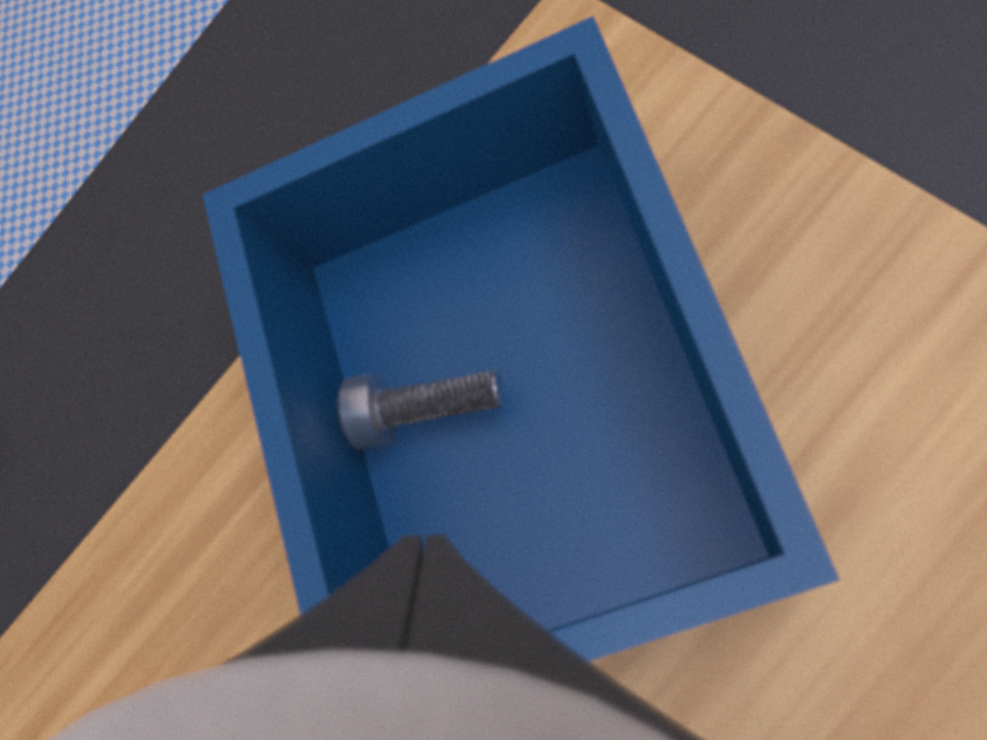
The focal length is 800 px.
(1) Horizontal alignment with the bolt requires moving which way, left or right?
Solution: left
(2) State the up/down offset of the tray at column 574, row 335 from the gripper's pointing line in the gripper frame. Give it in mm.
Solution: 9 up
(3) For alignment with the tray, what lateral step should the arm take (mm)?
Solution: 26 right
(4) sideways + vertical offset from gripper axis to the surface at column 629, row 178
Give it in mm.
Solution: 32 right, 43 up
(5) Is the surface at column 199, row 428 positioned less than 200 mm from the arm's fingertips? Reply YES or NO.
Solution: YES.
